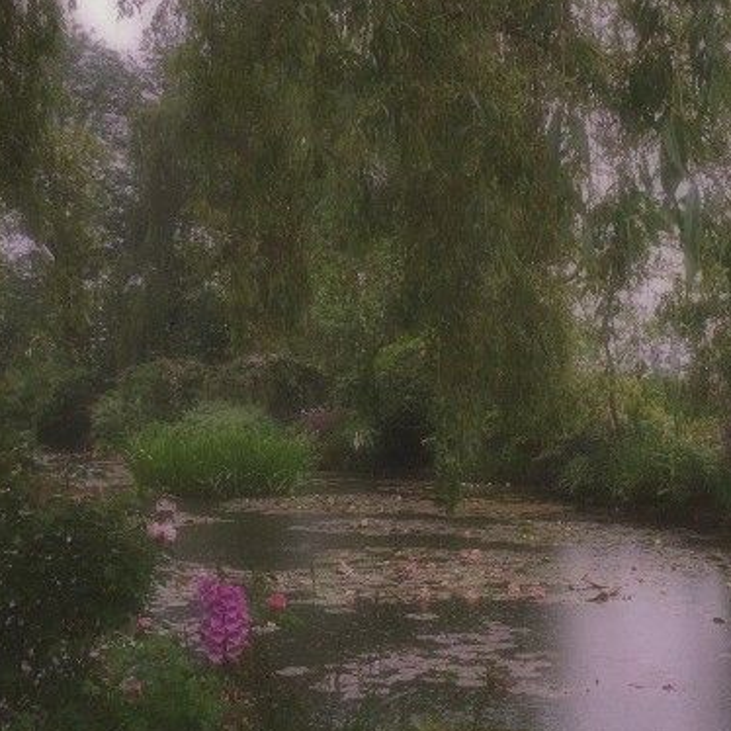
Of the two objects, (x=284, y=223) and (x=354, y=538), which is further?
(x=354, y=538)

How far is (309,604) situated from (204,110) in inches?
157

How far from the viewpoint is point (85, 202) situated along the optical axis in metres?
4.93

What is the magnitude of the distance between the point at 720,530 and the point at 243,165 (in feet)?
28.6

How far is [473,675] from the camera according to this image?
5.87 m

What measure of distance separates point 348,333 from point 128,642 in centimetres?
1136

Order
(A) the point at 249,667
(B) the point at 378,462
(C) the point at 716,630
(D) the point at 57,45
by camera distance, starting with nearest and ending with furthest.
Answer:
(A) the point at 249,667
(D) the point at 57,45
(C) the point at 716,630
(B) the point at 378,462

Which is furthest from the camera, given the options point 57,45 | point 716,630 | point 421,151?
point 716,630

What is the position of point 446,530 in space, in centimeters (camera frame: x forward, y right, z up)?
(1122, 69, -139)

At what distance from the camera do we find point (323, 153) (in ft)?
13.2

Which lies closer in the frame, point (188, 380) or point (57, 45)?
point (57, 45)

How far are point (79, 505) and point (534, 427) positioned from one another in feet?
7.49

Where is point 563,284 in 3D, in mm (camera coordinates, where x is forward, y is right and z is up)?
(4847, 725, 297)

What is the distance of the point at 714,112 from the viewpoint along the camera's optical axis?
10.9 feet

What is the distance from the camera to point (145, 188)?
2323cm

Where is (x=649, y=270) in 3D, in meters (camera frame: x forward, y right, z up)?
(6.69, 1.44, 0.48)

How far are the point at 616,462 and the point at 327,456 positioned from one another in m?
6.20

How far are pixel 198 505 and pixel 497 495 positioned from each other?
355 centimetres

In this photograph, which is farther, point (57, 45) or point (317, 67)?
point (57, 45)

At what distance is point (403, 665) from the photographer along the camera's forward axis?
6036mm

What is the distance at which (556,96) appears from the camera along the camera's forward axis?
391cm

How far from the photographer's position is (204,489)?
13797 mm

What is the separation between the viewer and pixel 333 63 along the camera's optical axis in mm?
3663
